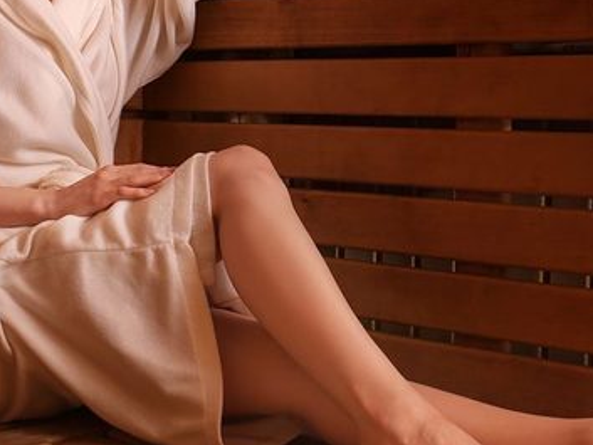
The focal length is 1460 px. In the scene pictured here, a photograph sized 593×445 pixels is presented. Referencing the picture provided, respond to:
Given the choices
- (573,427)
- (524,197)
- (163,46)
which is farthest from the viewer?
(163,46)

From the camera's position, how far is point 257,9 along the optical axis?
233 cm

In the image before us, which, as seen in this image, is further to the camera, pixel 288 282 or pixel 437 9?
pixel 437 9

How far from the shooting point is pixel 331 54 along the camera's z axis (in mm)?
2291

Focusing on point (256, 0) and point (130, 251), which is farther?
point (256, 0)

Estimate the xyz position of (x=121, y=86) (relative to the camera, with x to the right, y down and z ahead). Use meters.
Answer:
(-0.28, -0.22, 2.31)

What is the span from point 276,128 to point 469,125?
1.21 feet

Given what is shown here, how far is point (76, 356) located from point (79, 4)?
60cm

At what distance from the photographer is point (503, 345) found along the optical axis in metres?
2.03

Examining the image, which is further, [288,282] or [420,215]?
[420,215]

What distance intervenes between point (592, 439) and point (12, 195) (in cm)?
85

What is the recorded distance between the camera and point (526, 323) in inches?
77.8

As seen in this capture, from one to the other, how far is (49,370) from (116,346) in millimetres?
117

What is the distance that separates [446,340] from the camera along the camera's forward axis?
2119mm

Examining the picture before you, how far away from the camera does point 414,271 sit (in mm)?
2114

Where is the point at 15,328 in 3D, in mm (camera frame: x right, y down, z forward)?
(-369, 139, 1910)

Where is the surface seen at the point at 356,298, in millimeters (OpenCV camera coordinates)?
(90, 113, 2191)

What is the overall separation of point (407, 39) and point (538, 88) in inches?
9.4

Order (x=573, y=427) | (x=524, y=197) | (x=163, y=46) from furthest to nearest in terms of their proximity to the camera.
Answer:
1. (x=163, y=46)
2. (x=524, y=197)
3. (x=573, y=427)

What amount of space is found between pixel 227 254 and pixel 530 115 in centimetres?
46

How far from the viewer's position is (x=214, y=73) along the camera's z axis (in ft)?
7.89

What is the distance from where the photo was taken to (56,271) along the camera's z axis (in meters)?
1.89

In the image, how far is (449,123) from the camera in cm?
210
